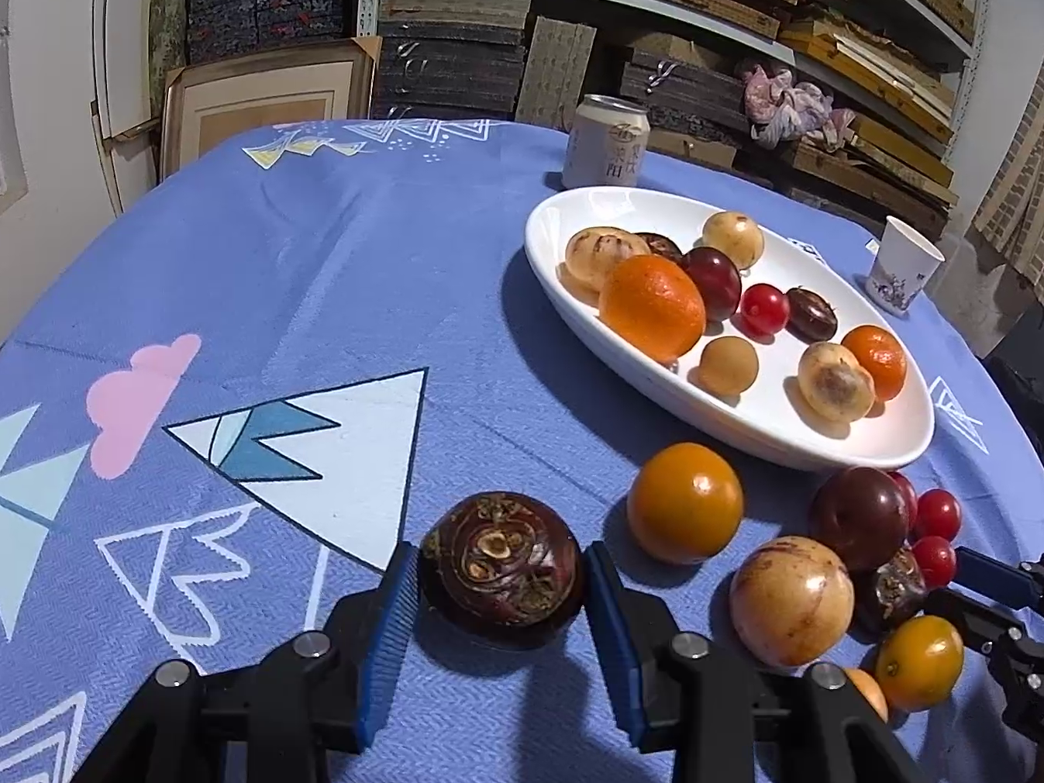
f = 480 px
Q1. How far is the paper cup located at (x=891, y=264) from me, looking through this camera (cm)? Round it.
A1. Roughly 32 centimetres from the viewpoint.

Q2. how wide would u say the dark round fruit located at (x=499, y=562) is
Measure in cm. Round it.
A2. That'd be about 4 centimetres.

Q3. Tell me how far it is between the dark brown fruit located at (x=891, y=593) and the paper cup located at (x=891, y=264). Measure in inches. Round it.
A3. It's about 15 inches.

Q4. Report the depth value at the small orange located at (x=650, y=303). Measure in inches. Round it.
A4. 7 inches, roughly.

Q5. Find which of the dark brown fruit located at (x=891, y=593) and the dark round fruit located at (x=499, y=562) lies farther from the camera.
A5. The dark brown fruit is further away.

